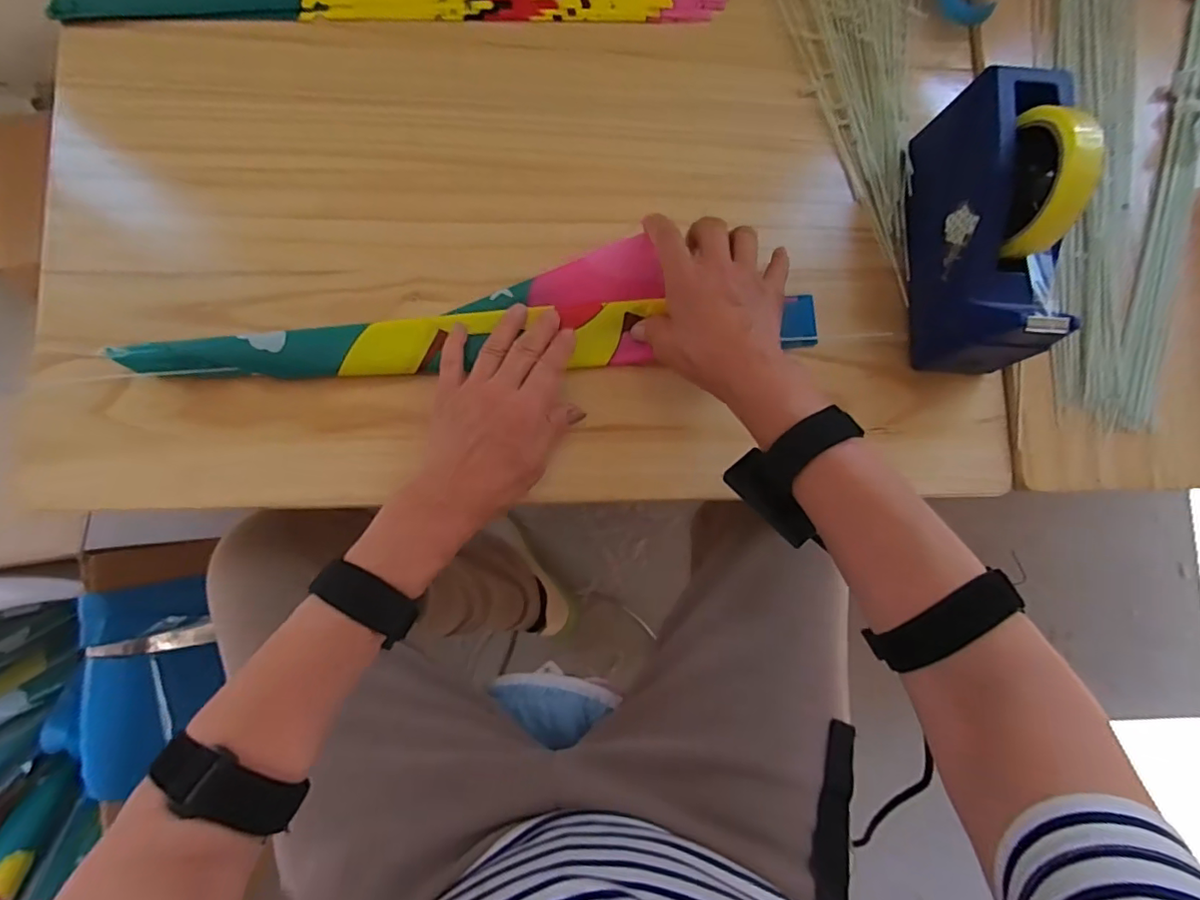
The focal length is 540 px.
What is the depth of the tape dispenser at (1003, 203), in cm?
40.5
